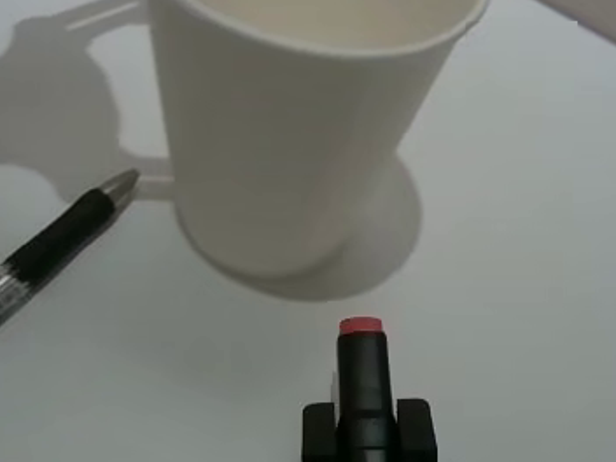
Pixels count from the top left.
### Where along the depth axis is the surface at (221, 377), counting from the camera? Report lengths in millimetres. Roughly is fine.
219

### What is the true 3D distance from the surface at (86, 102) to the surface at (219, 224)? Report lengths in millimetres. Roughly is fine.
101

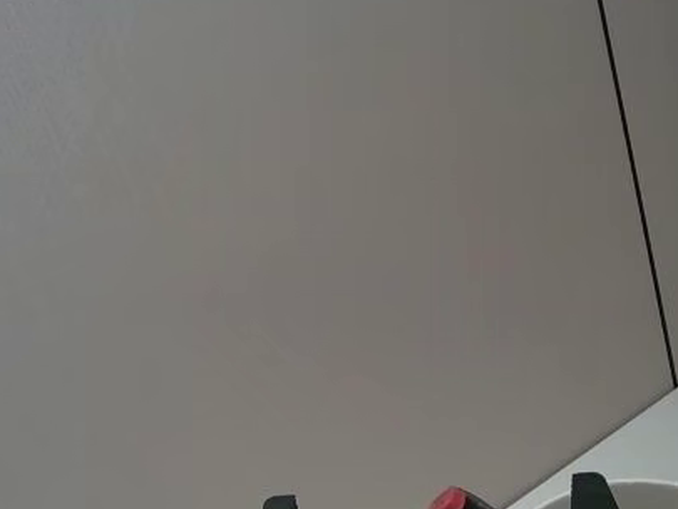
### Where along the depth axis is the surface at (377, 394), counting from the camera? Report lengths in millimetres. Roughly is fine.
377

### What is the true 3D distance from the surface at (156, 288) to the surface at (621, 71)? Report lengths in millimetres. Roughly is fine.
329

